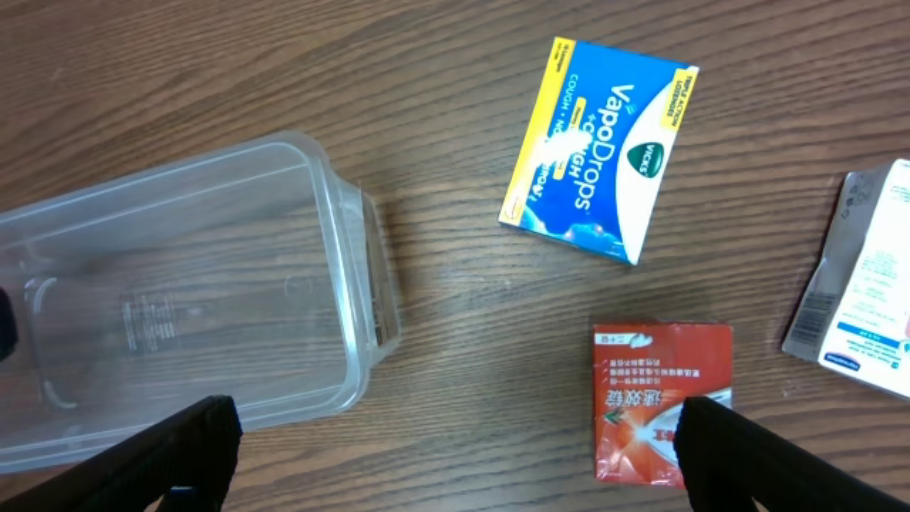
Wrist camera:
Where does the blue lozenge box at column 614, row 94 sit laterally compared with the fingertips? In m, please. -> right: 0.090
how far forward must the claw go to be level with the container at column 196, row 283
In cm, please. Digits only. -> 22.3
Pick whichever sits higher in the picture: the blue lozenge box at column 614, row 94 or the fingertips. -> the blue lozenge box at column 614, row 94
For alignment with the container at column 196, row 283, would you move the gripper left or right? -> left
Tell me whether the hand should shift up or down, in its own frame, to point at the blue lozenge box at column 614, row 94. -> up
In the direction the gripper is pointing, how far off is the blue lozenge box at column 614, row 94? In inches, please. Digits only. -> 7.8
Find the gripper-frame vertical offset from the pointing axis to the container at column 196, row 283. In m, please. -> down: 0.088
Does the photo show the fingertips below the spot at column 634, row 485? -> no
